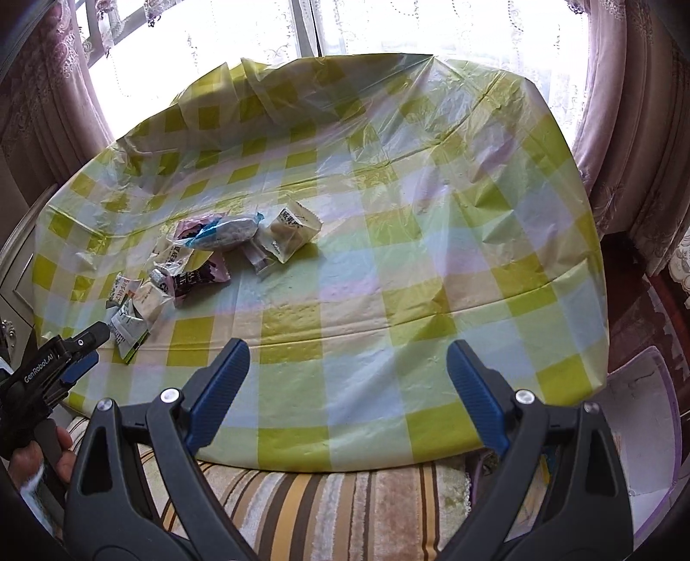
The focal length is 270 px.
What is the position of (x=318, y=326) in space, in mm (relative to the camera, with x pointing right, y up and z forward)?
(-27, -50, 224)

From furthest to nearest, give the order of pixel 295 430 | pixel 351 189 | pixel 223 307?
1. pixel 351 189
2. pixel 223 307
3. pixel 295 430

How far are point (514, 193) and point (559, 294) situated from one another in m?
0.12

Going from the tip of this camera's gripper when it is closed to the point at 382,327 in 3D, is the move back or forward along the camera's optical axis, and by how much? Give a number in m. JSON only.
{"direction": "forward", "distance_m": 0.086}

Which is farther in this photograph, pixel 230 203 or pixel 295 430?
pixel 230 203

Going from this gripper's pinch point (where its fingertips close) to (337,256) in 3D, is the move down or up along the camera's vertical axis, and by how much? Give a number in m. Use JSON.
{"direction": "up", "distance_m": 0.049}

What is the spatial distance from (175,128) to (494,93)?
0.64 m

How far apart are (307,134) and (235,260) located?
339 mm

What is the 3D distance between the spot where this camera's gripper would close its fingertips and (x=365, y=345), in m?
0.08

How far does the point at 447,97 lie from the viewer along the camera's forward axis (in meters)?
0.33

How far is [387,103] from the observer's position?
42.1 centimetres

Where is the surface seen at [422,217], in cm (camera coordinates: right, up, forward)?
(8.3, 5.8, 28.6)

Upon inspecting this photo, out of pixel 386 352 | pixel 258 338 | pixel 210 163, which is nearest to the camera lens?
pixel 386 352

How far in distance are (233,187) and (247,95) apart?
0.778 ft

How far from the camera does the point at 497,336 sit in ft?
0.63

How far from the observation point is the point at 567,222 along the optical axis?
0.621 ft

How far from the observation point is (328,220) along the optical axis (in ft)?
1.02

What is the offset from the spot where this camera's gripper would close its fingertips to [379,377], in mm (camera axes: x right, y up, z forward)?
(22, -46, 59)

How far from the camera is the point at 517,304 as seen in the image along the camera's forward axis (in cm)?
20.6

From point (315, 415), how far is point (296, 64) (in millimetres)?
602

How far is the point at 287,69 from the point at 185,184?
0.33 m

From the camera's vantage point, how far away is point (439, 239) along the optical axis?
26.3 cm

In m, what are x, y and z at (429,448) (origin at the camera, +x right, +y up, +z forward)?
(0.056, -0.124, 0.147)

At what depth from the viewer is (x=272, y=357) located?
0.689 feet

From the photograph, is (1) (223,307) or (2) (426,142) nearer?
(1) (223,307)

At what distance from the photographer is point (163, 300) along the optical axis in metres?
0.24

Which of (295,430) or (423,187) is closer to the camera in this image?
(295,430)
